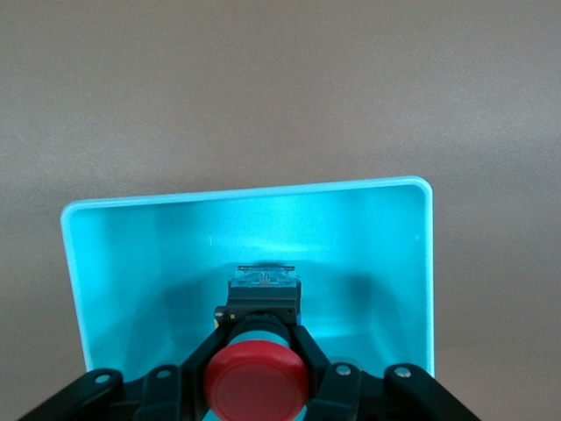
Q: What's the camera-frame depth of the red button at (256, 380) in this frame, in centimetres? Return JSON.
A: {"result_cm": 11.7}
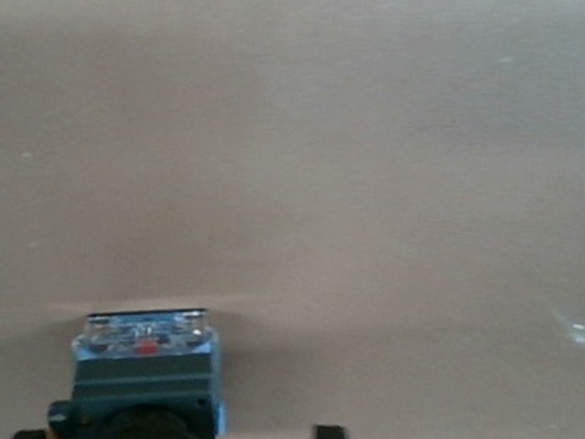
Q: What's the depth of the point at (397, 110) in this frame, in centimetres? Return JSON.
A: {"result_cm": 17.7}
